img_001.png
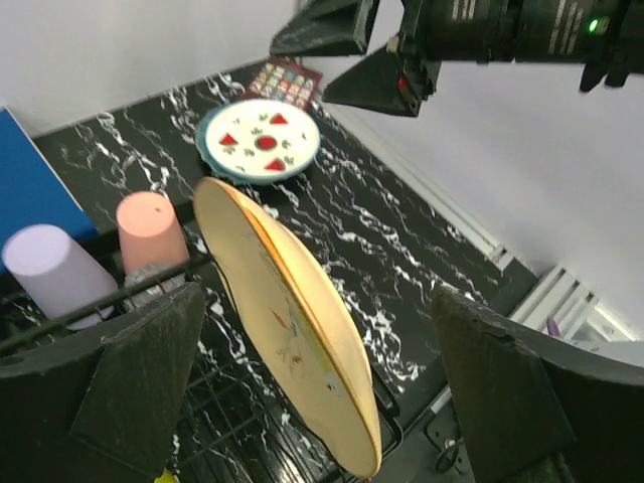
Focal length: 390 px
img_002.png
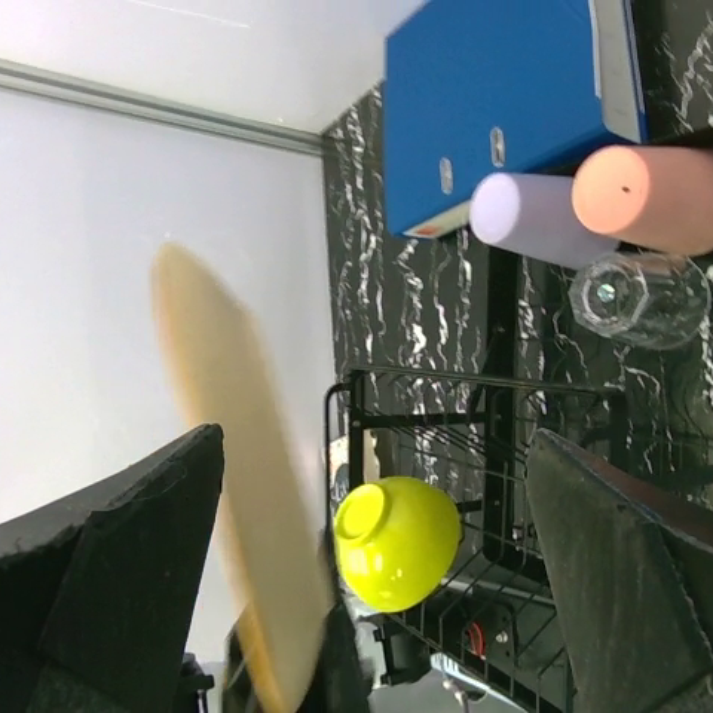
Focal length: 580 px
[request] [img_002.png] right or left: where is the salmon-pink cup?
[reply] right
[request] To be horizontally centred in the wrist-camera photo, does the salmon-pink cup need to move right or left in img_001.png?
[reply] right
